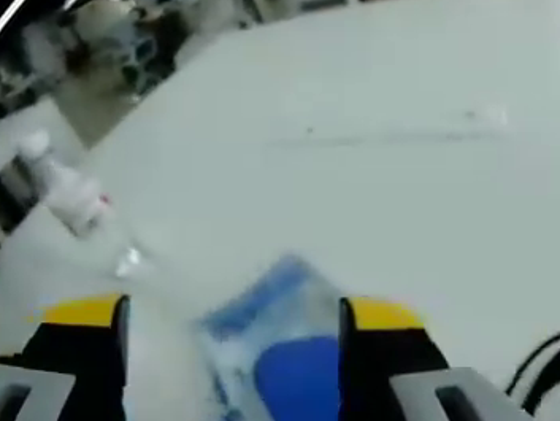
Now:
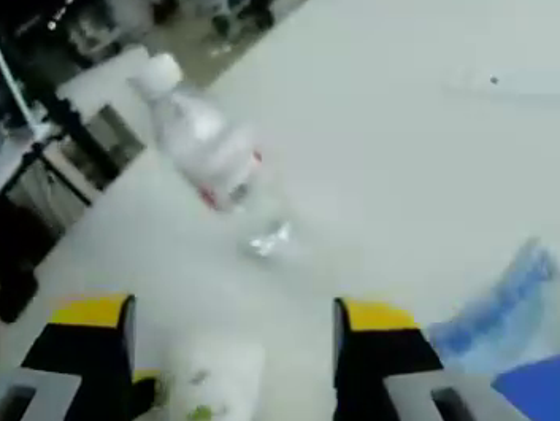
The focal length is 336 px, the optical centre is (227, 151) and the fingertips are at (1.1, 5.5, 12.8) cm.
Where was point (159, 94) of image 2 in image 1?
[35, 157]
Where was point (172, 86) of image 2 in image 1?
[43, 151]
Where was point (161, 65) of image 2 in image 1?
[36, 133]
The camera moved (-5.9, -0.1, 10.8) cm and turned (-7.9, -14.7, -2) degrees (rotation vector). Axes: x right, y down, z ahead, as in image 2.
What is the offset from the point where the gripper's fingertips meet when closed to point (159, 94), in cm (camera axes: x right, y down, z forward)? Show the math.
In image 1: (35, 157)
Lens distortion: too large to triangulate
Depth ≈ 20.6 cm
Right of the camera ≈ -4.3 cm
Down from the camera ≈ -3.6 cm
Offset = (right, down, depth) − fingertips = (-4.3, -3.6, 20.6) − (1.1, 5.5, 12.8) = (-5.4, -9.1, 7.8) cm
Is that point where the fingertips would close? no
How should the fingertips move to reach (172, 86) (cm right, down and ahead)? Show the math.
In image 1: (43, 151)
Lens distortion: too large to triangulate
Depth ≈ 20.6 cm
Right of the camera = (x − centre x) × depth / focal length = (172 − 227) × 20.6 / 336 = -3.4 cm
Down from the camera = (y − centre y) × depth / focal length = (86 − 151) × 20.6 / 336 = -4.0 cm
Offset = (right, down, depth) − fingertips = (-3.4, -4.0, 20.6) − (1.1, 5.5, 12.8) = (-4.5, -9.5, 7.8) cm
Is that point where the fingertips would close? no
